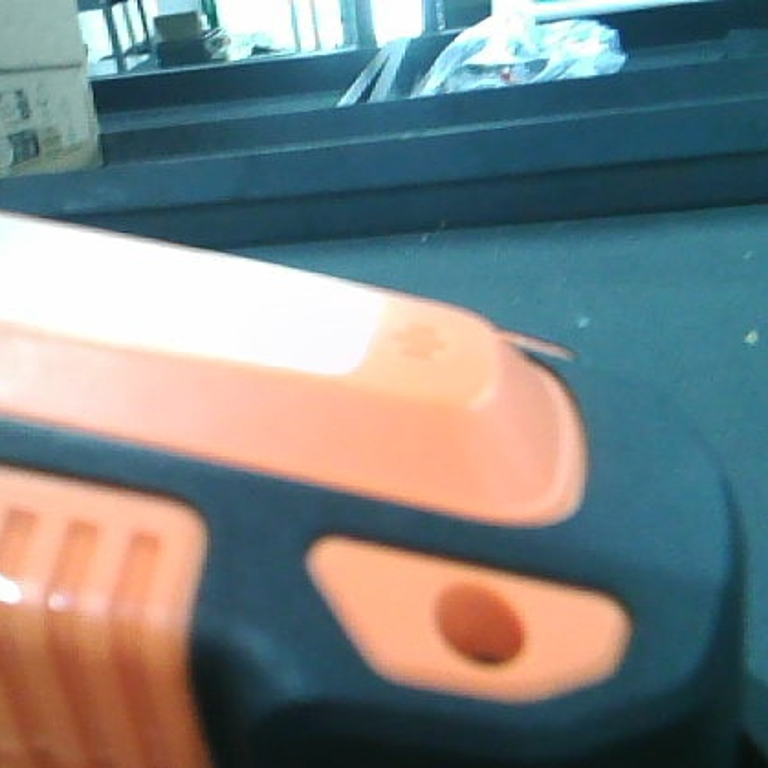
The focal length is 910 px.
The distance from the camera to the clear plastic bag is 53 inches.
